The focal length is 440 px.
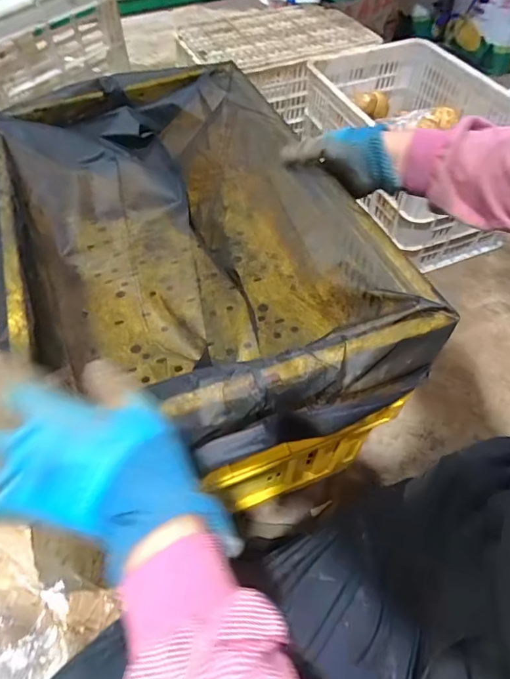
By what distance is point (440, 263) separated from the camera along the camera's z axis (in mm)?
1069

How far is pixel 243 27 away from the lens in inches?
49.50

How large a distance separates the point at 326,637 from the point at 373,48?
4.277ft

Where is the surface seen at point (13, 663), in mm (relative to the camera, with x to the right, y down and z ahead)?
(-209, 279, 397)

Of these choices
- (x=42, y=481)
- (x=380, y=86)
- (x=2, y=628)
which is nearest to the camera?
(x=42, y=481)

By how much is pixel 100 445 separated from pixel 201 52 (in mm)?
1226

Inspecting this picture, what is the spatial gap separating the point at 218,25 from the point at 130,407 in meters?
1.361

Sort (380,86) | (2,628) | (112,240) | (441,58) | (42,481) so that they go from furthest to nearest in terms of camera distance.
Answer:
(380,86), (441,58), (112,240), (2,628), (42,481)

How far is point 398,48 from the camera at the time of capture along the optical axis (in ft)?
3.676

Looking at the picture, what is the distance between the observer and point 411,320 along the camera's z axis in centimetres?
42.4

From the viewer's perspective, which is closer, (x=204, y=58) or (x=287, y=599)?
(x=287, y=599)

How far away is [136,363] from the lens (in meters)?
0.651

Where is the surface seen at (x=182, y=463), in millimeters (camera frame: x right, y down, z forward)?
(-46, 78, 285)

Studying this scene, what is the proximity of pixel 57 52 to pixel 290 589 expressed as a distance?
3.095 ft

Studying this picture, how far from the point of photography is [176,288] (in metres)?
0.739

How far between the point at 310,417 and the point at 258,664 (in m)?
0.236

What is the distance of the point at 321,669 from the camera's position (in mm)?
299

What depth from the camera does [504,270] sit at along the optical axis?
105.4 cm

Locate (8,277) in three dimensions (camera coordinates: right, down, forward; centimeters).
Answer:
(-25.5, -6.5, 45.0)

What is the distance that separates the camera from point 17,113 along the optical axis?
0.668m

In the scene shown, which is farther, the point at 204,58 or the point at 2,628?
the point at 204,58

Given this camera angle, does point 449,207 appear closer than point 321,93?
Yes

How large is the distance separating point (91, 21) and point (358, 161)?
0.667 metres
